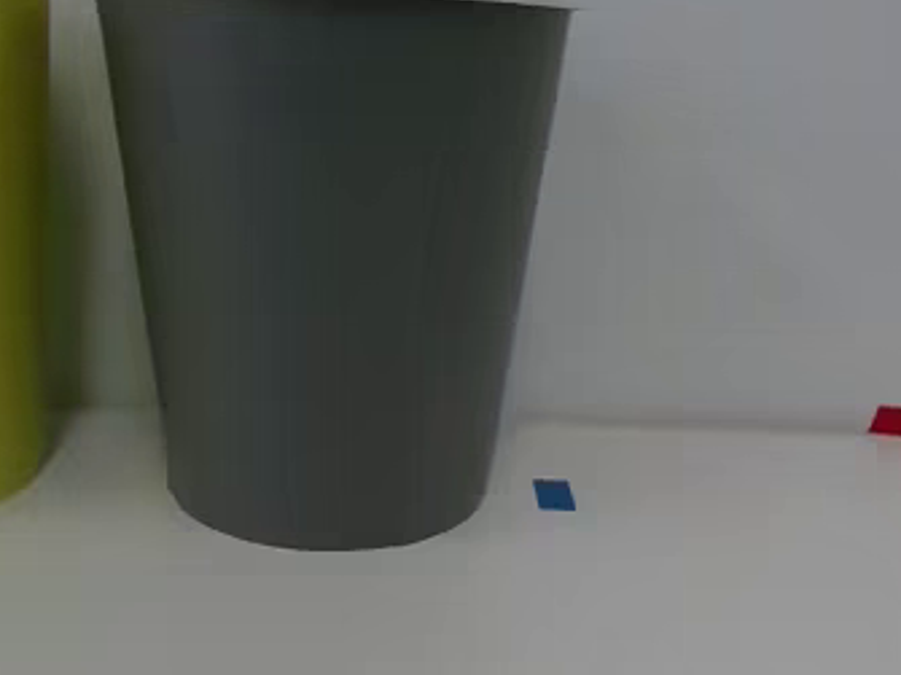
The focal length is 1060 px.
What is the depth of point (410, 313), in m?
0.425
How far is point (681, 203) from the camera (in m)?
0.596
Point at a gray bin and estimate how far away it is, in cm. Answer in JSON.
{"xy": [332, 254], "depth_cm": 40.4}
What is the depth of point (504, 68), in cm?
39.2
